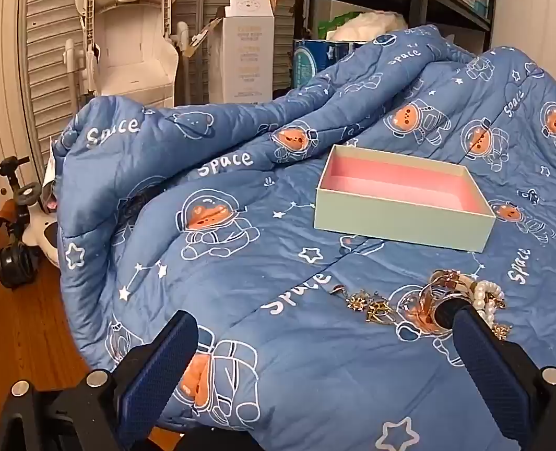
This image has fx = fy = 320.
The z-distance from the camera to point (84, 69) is 0.977 m.
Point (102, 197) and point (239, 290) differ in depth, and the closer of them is point (239, 290).
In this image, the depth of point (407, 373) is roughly 0.188 m.
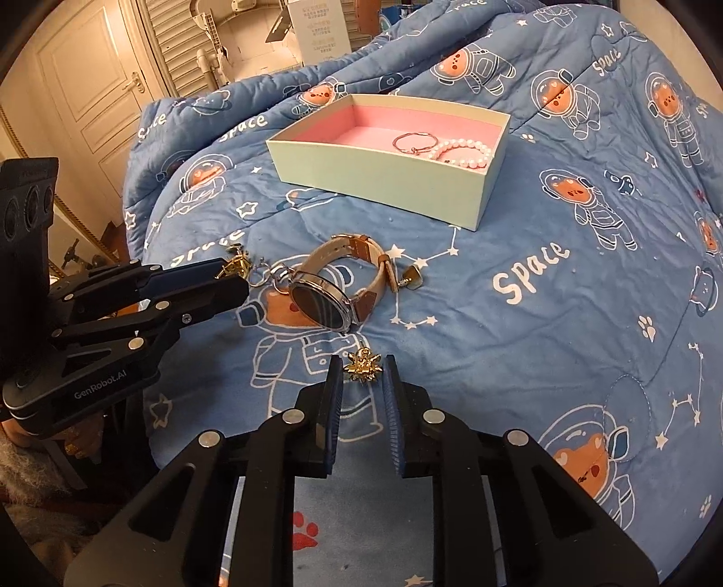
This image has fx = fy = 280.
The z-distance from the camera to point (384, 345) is 0.146 m.
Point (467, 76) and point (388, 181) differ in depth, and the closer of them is point (388, 181).
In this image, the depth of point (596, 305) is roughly 0.133 m.
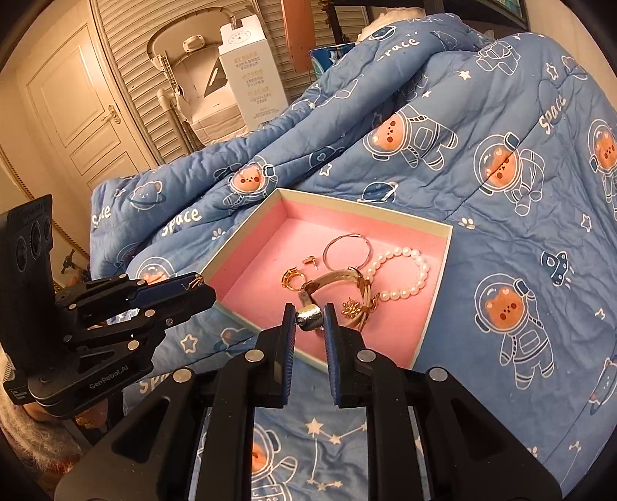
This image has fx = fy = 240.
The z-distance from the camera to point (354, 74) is 0.304 m.
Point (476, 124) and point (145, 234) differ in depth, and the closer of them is point (476, 124).
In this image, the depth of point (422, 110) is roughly 0.211 m.
